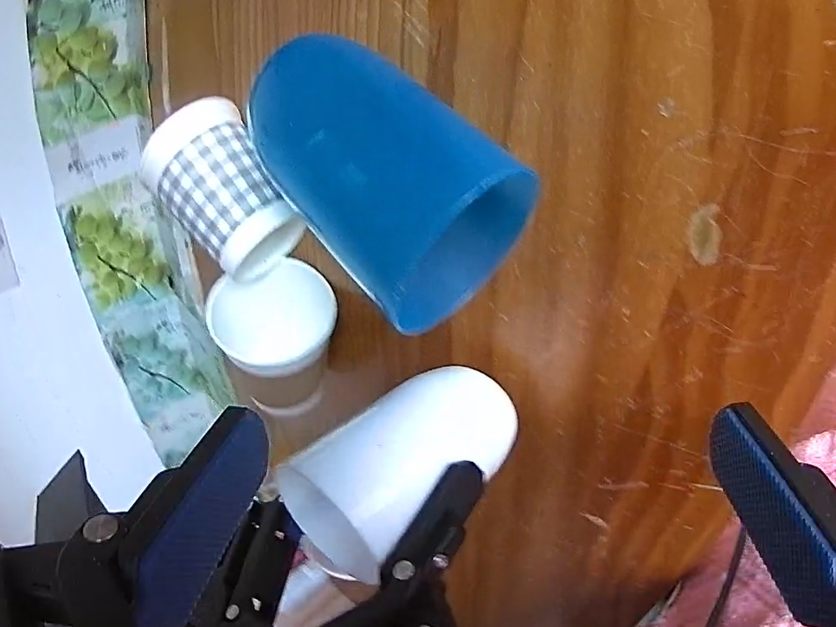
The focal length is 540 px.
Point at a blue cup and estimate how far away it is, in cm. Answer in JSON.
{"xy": [413, 200], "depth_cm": 14.0}
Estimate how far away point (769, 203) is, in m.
0.136
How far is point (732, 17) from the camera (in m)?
0.122
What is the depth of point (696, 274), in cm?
15.8
